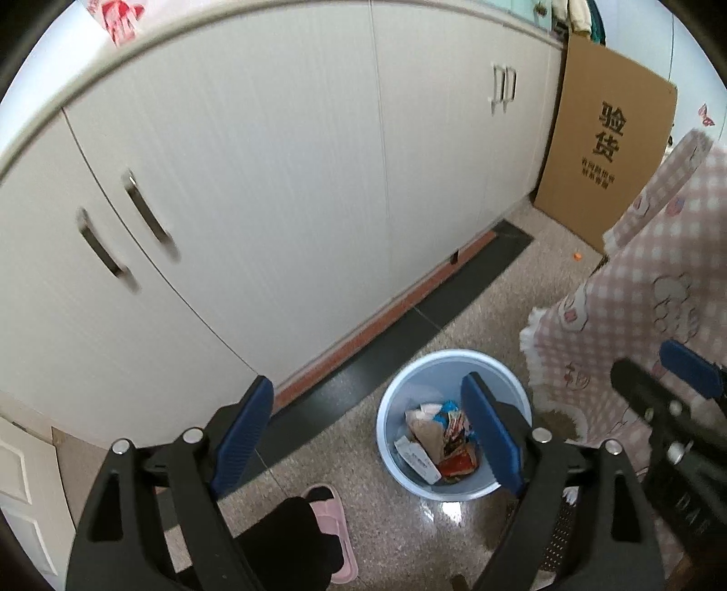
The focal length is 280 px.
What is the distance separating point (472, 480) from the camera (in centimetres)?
40.1

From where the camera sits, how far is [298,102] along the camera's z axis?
0.855 ft

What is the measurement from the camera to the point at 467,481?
413mm

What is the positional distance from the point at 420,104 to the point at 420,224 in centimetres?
28.1

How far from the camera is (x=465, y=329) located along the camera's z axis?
0.749 metres

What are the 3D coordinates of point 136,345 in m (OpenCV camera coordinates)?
(-0.332, 0.059, 0.304)

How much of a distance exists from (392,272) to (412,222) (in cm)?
13.0

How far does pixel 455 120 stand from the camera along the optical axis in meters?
0.446

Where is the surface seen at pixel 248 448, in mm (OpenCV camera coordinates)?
(-37, 45, 75)

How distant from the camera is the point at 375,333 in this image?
770 mm

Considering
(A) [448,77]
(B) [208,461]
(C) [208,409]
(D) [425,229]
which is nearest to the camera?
(B) [208,461]

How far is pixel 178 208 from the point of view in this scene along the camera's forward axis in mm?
252

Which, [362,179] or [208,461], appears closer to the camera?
[208,461]

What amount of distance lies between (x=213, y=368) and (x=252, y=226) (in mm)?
277

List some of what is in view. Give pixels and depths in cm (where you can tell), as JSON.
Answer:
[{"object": "white cabinets", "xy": [272, 182], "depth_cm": 31.7}, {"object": "cardboard box", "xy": [603, 146]}, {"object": "pink slipper", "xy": [332, 509], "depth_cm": 47.9}, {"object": "speckled floor", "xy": [410, 536], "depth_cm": 45.7}]

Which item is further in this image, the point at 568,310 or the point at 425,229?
the point at 425,229

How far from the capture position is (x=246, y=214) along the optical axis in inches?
12.67

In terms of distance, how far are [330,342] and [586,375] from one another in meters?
0.547
